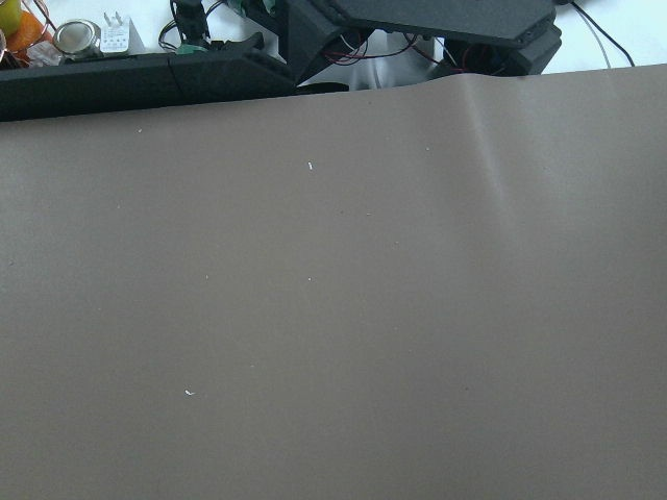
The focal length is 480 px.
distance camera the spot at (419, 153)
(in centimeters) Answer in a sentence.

The z-distance from the camera to the spot at (419, 153) is 44.8 cm.

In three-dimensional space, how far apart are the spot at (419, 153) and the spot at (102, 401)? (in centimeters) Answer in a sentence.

As the crow flies, the spot at (419, 153) to the spot at (102, 401) is 34.0 cm.

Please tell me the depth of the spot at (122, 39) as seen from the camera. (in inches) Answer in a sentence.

The z-distance from the camera to the spot at (122, 39) is 21.1 in.

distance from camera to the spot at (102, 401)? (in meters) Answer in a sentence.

The range from the camera to the spot at (102, 401) is 0.378 m.

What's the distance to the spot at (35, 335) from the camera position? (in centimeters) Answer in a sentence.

The z-distance from the camera to the spot at (35, 335) is 39.1 cm.

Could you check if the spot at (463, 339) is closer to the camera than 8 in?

no

